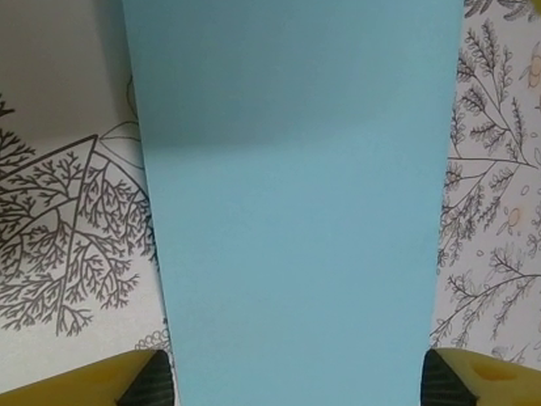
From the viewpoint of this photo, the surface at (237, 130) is 5.4 in away.
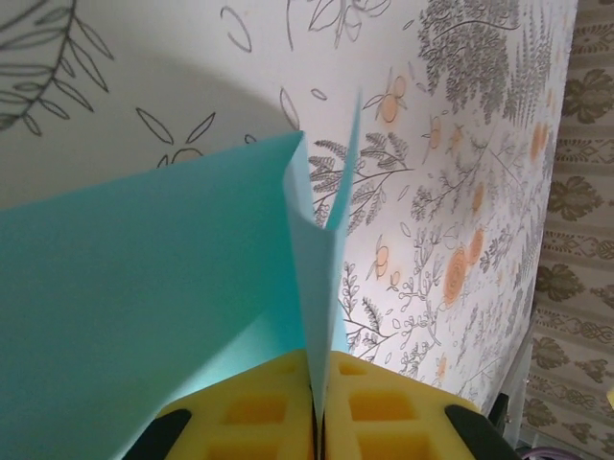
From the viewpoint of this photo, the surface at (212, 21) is 3.2 in away.
